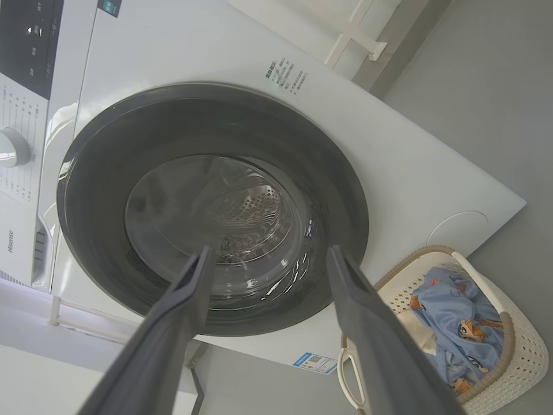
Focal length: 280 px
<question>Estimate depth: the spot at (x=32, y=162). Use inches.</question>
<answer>Approximately 15.8 in.</answer>
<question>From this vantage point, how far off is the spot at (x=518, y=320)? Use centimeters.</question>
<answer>The depth is 35.9 cm.</answer>
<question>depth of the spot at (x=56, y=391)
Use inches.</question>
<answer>Depth: 55.9 in.</answer>
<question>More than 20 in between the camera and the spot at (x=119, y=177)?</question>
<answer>No</answer>
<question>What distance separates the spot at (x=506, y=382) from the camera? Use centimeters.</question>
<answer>34.2 cm from the camera.</answer>
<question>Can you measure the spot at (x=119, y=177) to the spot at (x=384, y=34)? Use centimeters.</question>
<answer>122.9 cm or so.</answer>
